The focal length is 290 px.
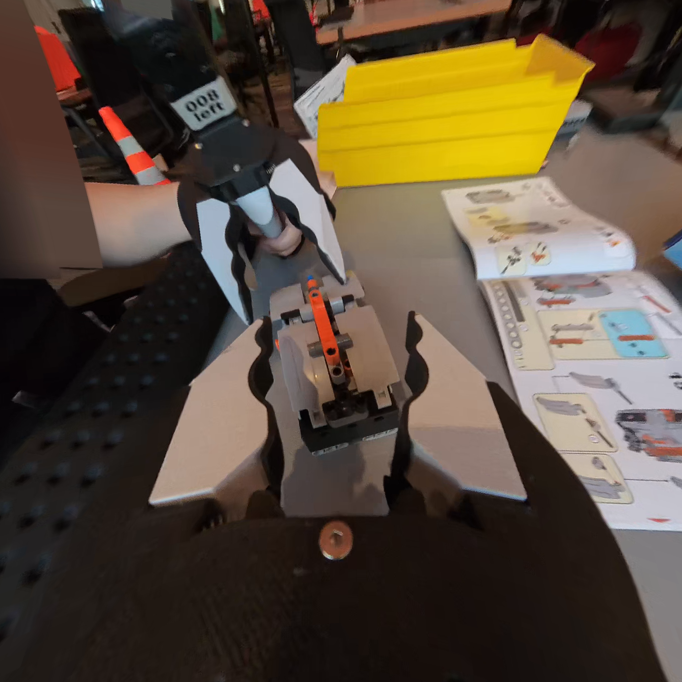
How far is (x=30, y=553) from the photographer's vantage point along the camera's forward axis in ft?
0.491

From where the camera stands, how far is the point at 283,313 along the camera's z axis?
18.3 cm

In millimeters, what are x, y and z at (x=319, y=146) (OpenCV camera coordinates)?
(-28, -255, 376)

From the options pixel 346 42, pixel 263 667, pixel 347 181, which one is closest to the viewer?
pixel 263 667

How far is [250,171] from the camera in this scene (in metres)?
0.212

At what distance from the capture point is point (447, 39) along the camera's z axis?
129.2cm

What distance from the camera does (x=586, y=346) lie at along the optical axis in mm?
199

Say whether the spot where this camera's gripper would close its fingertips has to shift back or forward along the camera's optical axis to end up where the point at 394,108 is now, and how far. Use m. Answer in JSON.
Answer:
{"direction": "forward", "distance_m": 0.178}

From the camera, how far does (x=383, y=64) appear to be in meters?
0.451

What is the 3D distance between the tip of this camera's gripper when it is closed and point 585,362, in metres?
0.173

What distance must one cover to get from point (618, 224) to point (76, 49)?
7.855 feet

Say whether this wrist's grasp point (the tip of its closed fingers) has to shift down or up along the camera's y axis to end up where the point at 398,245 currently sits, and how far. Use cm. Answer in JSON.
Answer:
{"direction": "up", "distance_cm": 9.1}

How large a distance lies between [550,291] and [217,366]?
9.88 inches

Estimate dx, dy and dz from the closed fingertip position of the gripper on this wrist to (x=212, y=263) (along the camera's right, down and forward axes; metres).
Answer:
(-0.087, -0.040, 0.044)

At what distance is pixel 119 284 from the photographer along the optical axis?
0.489 m

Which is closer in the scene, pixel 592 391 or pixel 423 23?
pixel 592 391

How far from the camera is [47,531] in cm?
15.5

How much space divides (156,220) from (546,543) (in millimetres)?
415

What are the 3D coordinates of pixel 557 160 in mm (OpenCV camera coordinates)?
(290, -241, 382)

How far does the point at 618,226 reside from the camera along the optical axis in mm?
281

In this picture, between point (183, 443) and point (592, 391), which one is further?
point (592, 391)

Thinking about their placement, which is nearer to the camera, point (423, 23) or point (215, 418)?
point (215, 418)

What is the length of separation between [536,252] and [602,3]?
3.401 meters

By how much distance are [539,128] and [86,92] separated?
8.558 feet

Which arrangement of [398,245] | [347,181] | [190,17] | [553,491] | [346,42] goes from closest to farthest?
[553,491] → [190,17] → [398,245] → [347,181] → [346,42]

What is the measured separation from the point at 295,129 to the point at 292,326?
3.430 metres

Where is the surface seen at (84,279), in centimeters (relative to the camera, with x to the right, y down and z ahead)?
(-45.7, -11.0, 51.0)
